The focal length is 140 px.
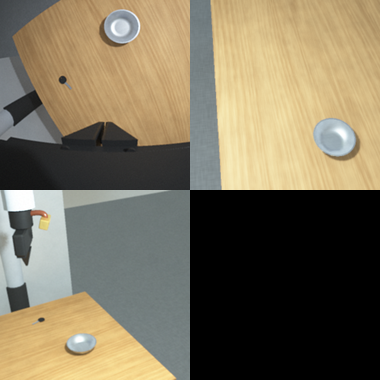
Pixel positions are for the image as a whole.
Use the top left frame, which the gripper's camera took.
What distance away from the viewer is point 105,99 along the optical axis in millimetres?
413

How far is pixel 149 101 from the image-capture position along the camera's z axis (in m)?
0.392

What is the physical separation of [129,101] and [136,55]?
13.7 centimetres

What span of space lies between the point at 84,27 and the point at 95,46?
0.209 ft

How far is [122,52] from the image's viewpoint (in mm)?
364

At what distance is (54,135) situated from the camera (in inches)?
27.93

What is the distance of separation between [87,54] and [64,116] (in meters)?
0.214

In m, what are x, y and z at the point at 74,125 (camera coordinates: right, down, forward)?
(-0.069, 0.100, 0.459)

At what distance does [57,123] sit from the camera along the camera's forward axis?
469 mm

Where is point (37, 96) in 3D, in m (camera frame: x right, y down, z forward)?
(-0.290, 0.009, 0.663)

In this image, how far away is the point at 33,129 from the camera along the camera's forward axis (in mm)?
592

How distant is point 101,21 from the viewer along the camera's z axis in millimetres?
348

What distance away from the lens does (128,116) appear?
41.8 centimetres

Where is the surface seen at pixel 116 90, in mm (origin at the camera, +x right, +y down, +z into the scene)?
(63, -11, 400)

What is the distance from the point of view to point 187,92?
36.2cm
